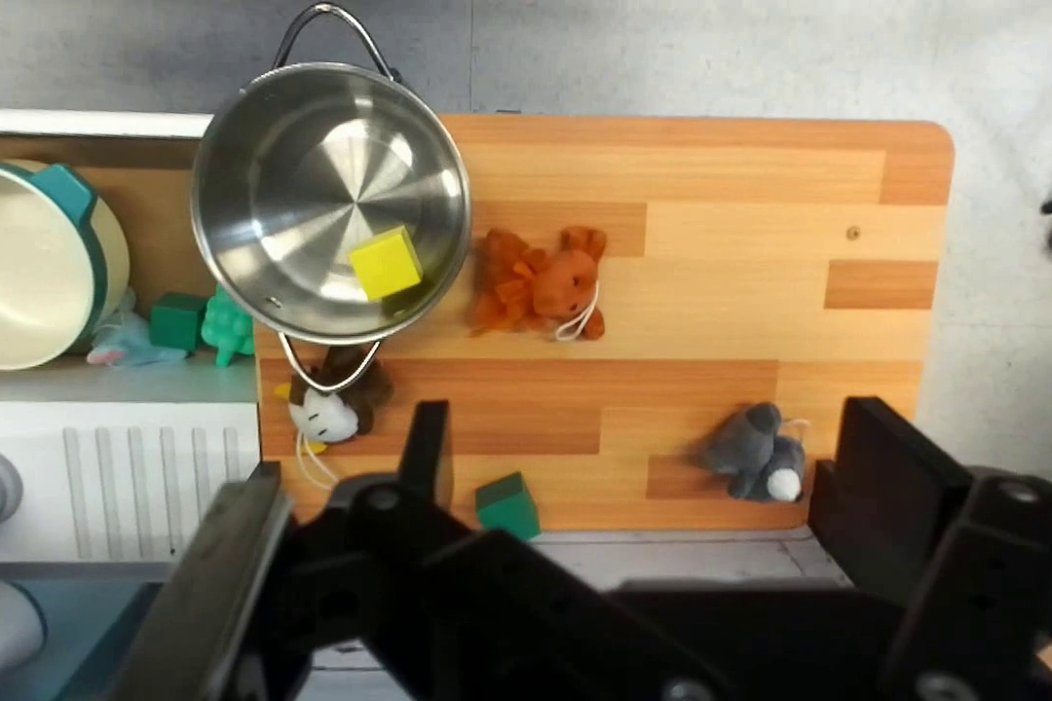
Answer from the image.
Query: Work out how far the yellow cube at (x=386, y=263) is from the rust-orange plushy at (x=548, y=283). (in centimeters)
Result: roughly 8.8 cm
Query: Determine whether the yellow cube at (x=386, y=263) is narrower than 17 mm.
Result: No.
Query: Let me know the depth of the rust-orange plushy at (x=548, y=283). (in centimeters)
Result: I'd estimate 39.3 cm.
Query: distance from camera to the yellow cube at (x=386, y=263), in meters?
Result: Its depth is about 0.382 m.
